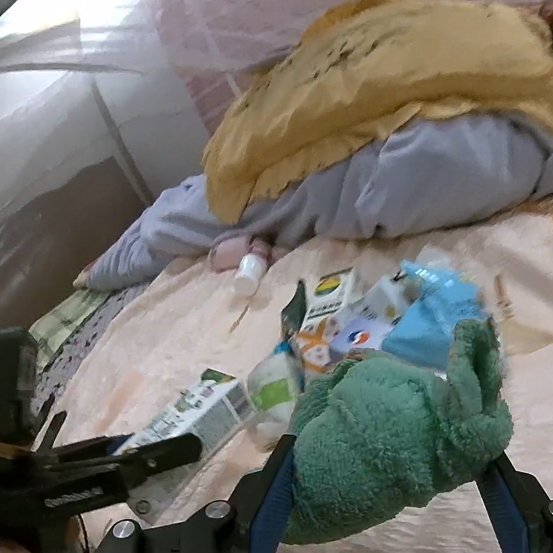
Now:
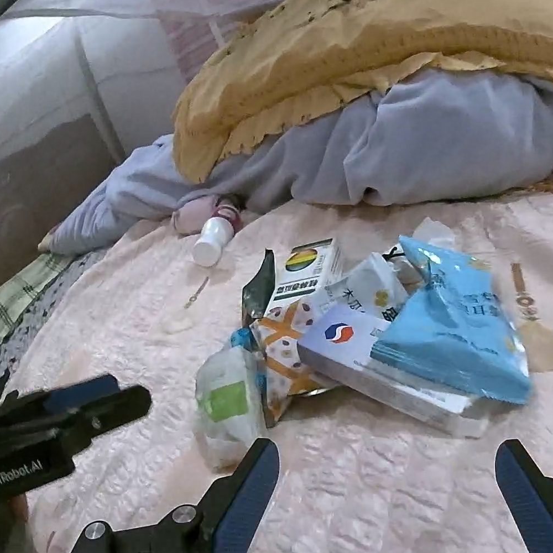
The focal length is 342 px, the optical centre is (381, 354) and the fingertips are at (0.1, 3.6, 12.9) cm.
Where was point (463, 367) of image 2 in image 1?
[449, 353]
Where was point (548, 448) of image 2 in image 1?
[517, 410]
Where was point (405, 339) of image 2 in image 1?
[405, 336]
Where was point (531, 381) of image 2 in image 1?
[505, 362]
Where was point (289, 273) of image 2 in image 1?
[318, 297]
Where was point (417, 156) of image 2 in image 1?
[414, 195]
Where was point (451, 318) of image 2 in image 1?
[438, 318]
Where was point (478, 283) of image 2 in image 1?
[465, 293]
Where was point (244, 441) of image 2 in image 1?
[286, 423]
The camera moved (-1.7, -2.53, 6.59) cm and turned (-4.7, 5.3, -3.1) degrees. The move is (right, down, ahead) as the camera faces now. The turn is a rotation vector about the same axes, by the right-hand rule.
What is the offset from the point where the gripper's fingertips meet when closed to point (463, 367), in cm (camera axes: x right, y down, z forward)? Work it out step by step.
In image 1: (449, 353)
Lens distortion: small
With the camera's turn undone = (449, 353) rotated by (4.7, -5.3, 3.1) degrees = (417, 328)
Shift in x = 417 - 463 = -46 px
Pixels from centre = 417 - 381 = 36 px
Depth = (focal length × move right - pixels from centre × move ahead) / shift = (342 × (-1.7) - 36 × 6.59) / (-46) = (-581.4 - 237.24) / (-46) = -818.64 / (-46) = 17.8 cm
Right of the camera = (x - centre x) × depth / focal length = (463 - 381) × 17.8 / 342 = 4.3 cm
Down from the camera = (y - centre y) × depth / focal length = (367 - 354) × 17.8 / 342 = 0.7 cm
Offset = (right, down, depth) - fingertips = (4.3, 0.7, 17.8) - (0.1, 3.6, 12.9) = (4.2, -2.9, 4.9) cm
Is that point where the fingertips would close? no
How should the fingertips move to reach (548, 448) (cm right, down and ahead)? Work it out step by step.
In image 1: (517, 410)
Lens distortion: too large to triangulate
Depth ≈ 15.5 cm
Right of the camera ≈ 8.5 cm
Down from the camera ≈ 4.8 cm
Offset = (right, down, depth) - fingertips = (8.5, 4.8, 15.5) - (0.1, 3.6, 12.9) = (8.4, 1.2, 2.6) cm
Is that point where the fingertips would close? no
